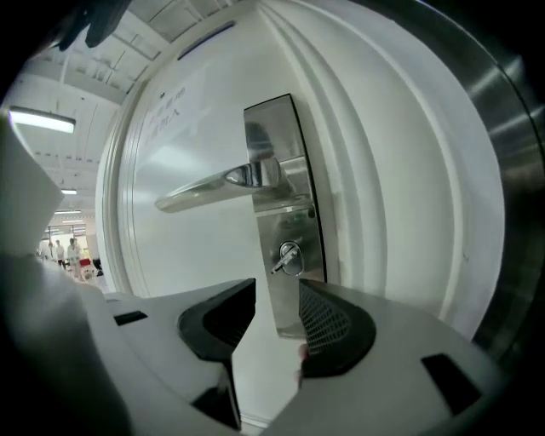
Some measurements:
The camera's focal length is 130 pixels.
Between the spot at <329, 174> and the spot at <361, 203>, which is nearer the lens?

spot at <361, 203>

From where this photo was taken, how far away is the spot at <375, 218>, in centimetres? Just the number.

8.5

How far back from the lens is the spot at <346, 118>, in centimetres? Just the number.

8.7

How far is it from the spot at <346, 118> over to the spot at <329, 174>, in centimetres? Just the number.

5.5

